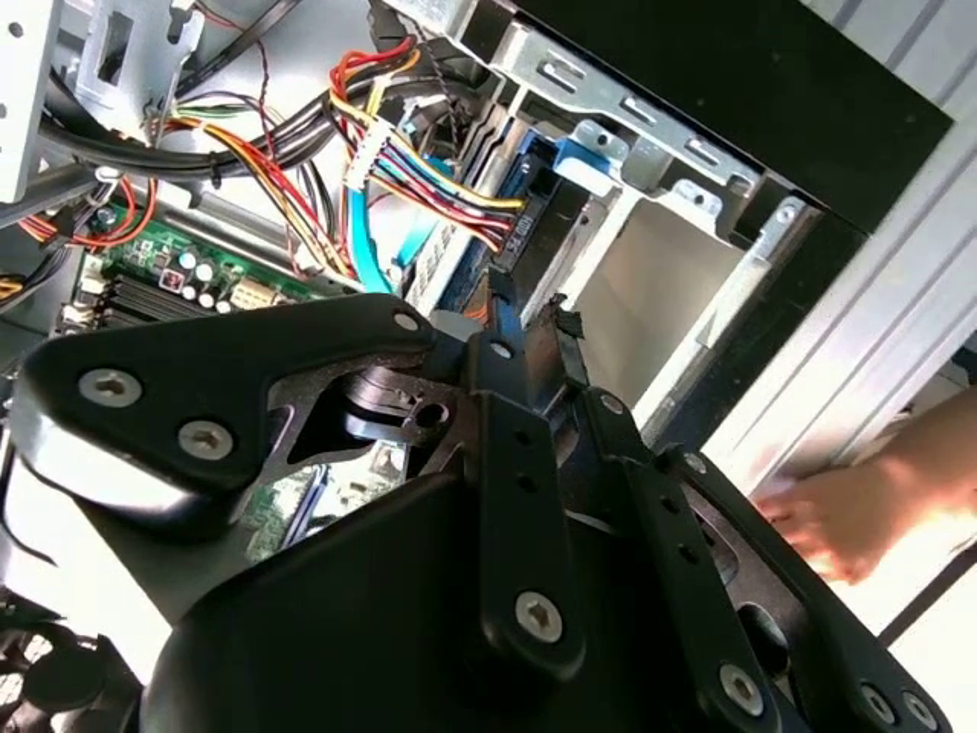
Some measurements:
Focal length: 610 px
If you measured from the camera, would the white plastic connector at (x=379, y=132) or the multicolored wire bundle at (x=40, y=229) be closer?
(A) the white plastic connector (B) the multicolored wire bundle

(A) the white plastic connector

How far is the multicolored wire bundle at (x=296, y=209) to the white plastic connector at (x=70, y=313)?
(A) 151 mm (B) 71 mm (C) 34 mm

(A) 151 mm

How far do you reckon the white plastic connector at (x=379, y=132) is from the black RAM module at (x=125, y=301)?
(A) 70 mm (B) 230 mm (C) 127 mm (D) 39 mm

(B) 230 mm

